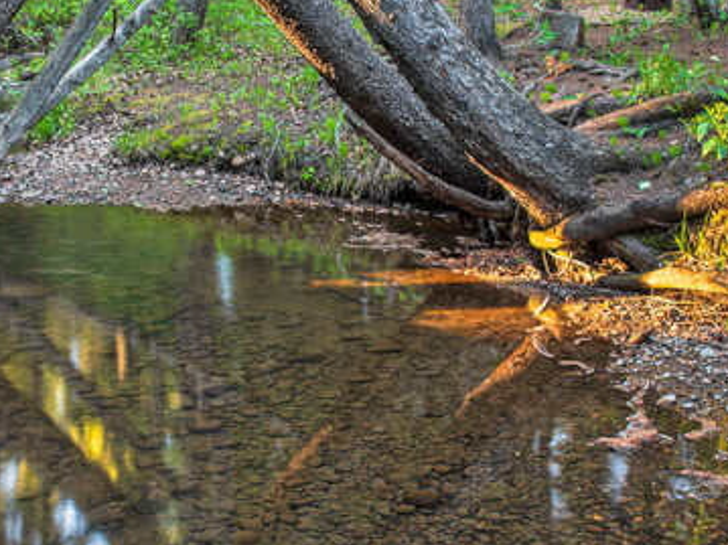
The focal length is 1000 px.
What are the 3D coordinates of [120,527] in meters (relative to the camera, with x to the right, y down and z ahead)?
(-1.25, 1.31, 5.02)

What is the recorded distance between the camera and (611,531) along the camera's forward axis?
16.9 feet

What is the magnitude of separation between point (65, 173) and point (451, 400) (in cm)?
752

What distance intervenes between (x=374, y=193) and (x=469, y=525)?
6.77 metres

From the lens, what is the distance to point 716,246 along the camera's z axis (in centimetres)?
794

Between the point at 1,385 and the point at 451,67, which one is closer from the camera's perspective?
the point at 1,385

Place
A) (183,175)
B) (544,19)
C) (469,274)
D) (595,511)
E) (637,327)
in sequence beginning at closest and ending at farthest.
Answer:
(595,511) < (637,327) < (469,274) < (183,175) < (544,19)

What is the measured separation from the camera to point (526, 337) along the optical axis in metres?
7.76

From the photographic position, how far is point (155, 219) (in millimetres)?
11002

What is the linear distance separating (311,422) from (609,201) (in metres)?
3.68

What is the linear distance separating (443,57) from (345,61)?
3.19ft

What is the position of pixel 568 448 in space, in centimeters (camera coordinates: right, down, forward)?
(118, 103, 601)

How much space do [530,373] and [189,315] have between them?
2797mm

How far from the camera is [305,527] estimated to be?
16.7 ft

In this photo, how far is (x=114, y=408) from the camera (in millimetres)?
6373

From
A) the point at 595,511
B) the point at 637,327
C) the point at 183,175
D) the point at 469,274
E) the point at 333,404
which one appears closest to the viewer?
the point at 595,511

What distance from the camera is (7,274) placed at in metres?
8.97

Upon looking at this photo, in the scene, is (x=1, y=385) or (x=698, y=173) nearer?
(x=1, y=385)

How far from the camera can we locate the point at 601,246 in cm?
875

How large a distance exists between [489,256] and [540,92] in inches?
105

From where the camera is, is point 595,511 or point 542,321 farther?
point 542,321

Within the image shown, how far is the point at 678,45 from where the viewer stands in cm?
1335

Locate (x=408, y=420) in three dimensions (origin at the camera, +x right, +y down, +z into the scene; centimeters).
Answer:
(27, 93, 635)
